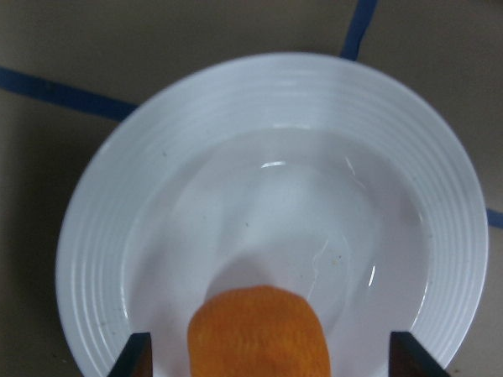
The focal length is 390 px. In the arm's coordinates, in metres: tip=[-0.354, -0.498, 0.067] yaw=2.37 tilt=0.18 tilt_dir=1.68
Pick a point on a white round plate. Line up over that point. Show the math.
White round plate: pixel (298, 172)
Spot straight below the gripper: (256, 315)
Error right in the picture ≈ 0.028 m
Error up in the picture ≈ 0.062 m
Picture right, in the arm's axes = (cos(yaw), sin(yaw)) = (cos(2.37), sin(2.37)) = (-0.717, 0.697)
Picture up, in the arm's axes = (-sin(yaw), cos(yaw)) = (-0.697, -0.717)
Move = error right × picture right + error up × picture up = 0.028 × (-0.717, 0.697) + 0.062 × (-0.697, -0.717) = (-0.063, -0.025) m
New position = tip + move = (-0.354, -0.498) + (-0.063, -0.025) = (-0.417, -0.523) m
Length of the move = √((-0.063)² + (-0.025)²) = 0.068 m
Lined up before moving (within 0.02 m)? 0.068 ≥ 0.02, so no
